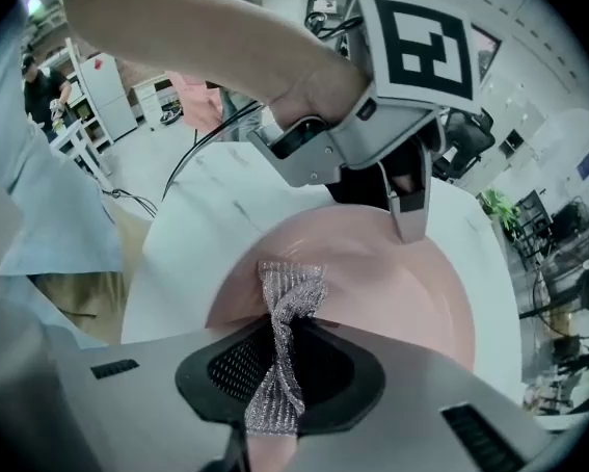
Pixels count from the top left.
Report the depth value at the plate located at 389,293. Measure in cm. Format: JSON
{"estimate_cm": 14}
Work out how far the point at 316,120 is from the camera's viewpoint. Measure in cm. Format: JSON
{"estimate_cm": 9}
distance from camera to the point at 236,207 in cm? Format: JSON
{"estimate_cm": 16}
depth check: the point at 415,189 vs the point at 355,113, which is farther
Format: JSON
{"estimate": "point at 415,189"}
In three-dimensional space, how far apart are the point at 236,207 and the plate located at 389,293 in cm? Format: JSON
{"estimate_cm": 18}
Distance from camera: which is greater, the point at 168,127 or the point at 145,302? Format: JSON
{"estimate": "point at 168,127"}
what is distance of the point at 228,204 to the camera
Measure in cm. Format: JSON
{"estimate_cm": 16}
